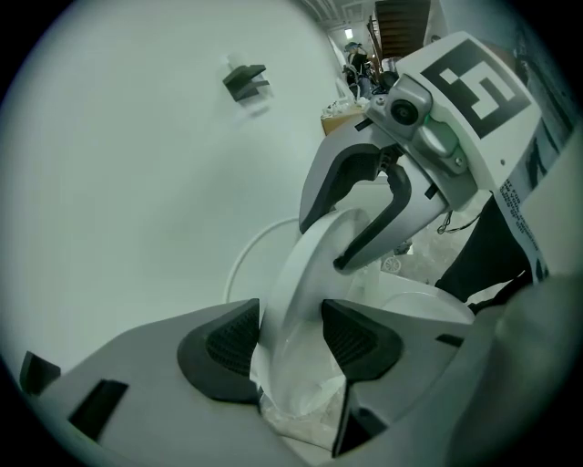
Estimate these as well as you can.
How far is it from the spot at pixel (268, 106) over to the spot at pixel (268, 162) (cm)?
It's about 28.7 cm.
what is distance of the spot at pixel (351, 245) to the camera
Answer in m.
0.106 m or so.
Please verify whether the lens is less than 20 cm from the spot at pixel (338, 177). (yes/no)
yes
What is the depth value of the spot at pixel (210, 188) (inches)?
It's roughly 14.1 in from the lens.
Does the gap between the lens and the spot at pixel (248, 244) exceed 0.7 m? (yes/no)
no
